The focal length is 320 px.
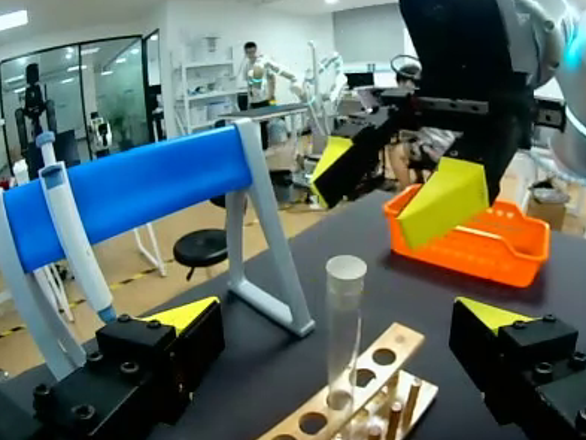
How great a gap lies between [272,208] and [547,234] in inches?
17.98

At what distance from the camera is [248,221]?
2.568m

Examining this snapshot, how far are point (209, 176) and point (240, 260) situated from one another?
0.192 meters

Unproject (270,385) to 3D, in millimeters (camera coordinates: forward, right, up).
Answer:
(335, -31, -194)

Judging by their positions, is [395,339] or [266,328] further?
[266,328]

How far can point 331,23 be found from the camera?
565.5 centimetres

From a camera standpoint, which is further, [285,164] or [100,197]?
[285,164]

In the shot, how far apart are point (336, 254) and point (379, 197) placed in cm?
28.9

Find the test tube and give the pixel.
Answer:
(346, 324)

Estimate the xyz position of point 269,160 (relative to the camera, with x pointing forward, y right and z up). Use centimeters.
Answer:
(438.1, -34.0, 82.7)

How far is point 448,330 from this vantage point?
370 millimetres

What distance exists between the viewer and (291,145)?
5113 mm

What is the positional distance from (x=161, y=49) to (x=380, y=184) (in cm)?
391.7

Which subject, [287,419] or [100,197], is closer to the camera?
[287,419]

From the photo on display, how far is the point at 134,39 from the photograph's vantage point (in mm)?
4615

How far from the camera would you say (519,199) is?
1513mm

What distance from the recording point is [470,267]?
0.459 metres

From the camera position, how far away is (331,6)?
16.060 feet
